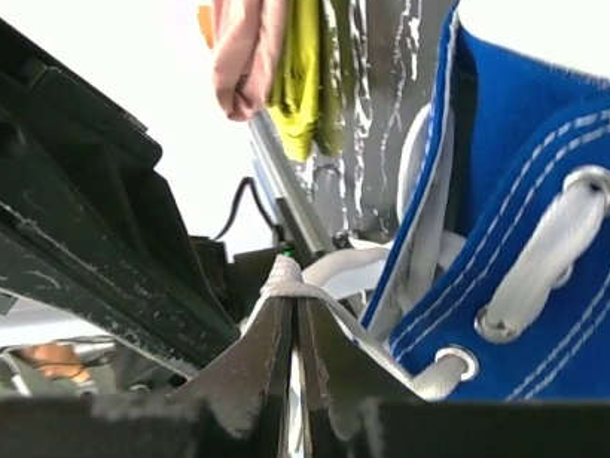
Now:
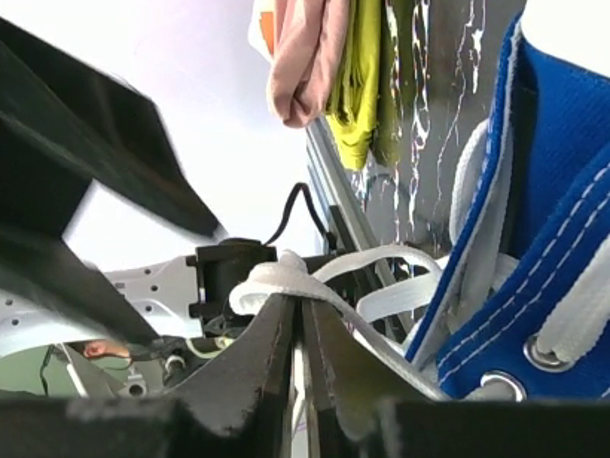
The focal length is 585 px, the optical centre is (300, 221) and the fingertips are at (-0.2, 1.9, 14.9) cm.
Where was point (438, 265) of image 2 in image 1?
[386, 247]
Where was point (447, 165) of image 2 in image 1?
[390, 151]
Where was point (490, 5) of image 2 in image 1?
out of view
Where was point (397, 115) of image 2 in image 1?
[340, 104]
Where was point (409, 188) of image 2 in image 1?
[355, 176]
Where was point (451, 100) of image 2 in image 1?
[391, 87]
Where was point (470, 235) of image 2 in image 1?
[415, 214]
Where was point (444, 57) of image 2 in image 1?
[382, 45]
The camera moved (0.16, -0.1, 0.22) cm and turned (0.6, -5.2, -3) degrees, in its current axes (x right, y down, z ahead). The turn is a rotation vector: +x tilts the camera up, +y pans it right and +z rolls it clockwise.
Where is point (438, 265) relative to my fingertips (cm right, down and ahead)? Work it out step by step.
Match in image 1: (386, 247)
Lens distortion: small
With the camera's turn undone = (386, 247) rotated by (-0.6, 5.2, 3) degrees = (439, 260)
Shift in y = 260 − 265 = -5 px, too small to triangulate
Estimated depth ≈ 31.0 cm
Right of the camera = (x − centre x) × depth / focal length = (438 − 300) × 31.0 / 585 = 7.3 cm
Down from the camera = (y − centre y) × depth / focal length = (265 − 221) × 31.0 / 585 = 2.3 cm
From the fingertips = (right, down, depth) − fingertips = (7.3, 2.3, 31.0) − (-0.2, 1.9, 14.9) = (7.5, 0.4, 16.1) cm
Between the fingers? no
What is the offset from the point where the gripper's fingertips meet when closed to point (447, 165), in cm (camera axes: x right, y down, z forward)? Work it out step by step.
Match in image 1: (390, 151)
Lens distortion: small
With the camera's turn undone = (390, 151) rotated by (-0.6, 5.2, 3) degrees = (449, 162)
Shift in y = 162 − 165 = -3 px, too small to triangulate
Estimated depth ≈ 29.3 cm
Right of the camera = (x − centre x) × depth / focal length = (447 − 300) × 29.3 / 585 = 7.4 cm
Down from the camera = (y − centre y) × depth / focal length = (165 − 221) × 29.3 / 585 = -2.8 cm
From the fingertips = (right, down, depth) − fingertips = (7.4, -2.8, 29.3) − (-0.2, 1.9, 14.9) = (7.6, -4.7, 14.4) cm
Between the fingers? no
